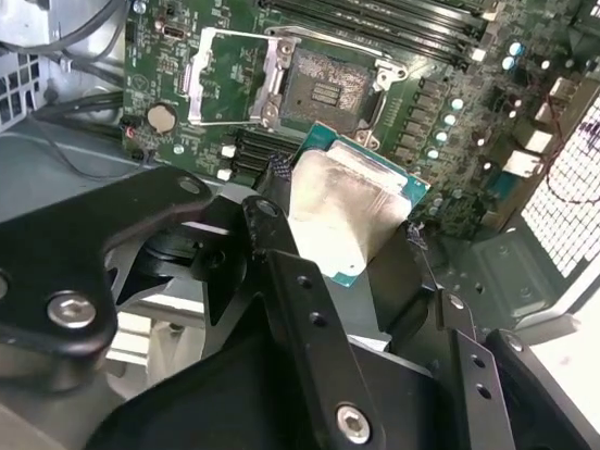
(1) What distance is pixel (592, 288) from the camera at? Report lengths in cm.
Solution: Approximately 23.5 centimetres.
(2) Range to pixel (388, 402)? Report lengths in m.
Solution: Approximately 0.077 metres.
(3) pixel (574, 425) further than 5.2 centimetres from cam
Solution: Yep.
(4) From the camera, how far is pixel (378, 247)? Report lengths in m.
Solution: Approximately 0.154 metres.
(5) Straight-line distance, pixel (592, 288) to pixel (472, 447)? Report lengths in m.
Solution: Approximately 0.217 metres.
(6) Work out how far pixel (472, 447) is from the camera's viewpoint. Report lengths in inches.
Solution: Approximately 2.6 inches.
